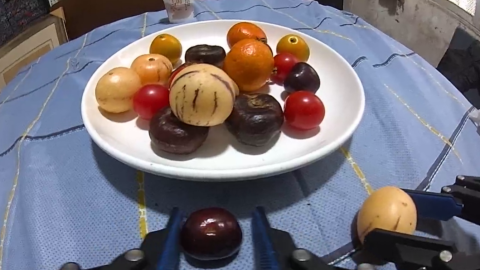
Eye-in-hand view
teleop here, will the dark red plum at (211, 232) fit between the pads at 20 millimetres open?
no
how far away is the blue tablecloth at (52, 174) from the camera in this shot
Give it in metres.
0.155 metres
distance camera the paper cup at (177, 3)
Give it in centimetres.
34.9 centimetres
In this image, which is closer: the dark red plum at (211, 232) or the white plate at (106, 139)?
the dark red plum
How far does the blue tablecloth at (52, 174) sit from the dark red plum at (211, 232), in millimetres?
154 millimetres
